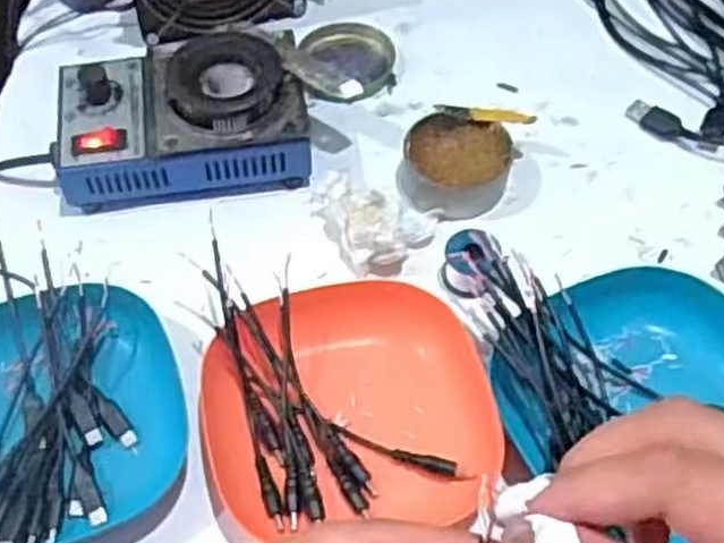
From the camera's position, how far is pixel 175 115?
51.3 cm

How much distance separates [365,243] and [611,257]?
0.142 meters

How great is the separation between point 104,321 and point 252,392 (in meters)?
0.090

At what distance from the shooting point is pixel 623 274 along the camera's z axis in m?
0.468

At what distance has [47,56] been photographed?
60.0cm

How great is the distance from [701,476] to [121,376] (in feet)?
1.042

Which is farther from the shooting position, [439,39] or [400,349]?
[439,39]

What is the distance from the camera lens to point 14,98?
58.4 cm

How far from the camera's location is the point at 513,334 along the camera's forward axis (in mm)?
448

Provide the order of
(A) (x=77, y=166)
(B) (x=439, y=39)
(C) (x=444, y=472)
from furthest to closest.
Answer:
(B) (x=439, y=39), (A) (x=77, y=166), (C) (x=444, y=472)

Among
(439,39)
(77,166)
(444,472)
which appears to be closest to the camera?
(444,472)

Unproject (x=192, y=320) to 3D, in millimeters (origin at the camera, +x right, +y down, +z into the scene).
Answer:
(-96, 28, 488)

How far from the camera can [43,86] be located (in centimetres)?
59.0

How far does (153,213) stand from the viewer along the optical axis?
1.777 ft

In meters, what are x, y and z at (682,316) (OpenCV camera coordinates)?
(0.162, 0.024, 0.461)

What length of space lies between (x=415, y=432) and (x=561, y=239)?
0.158 m

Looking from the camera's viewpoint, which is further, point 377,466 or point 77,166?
point 77,166

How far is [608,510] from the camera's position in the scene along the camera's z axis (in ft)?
0.718

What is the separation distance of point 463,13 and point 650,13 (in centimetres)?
12.7

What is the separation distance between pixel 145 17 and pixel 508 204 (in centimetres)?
27.9

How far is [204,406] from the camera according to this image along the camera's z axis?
0.431m

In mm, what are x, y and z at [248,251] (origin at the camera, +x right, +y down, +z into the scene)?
(-68, -12, 521)

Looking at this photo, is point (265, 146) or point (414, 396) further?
point (265, 146)
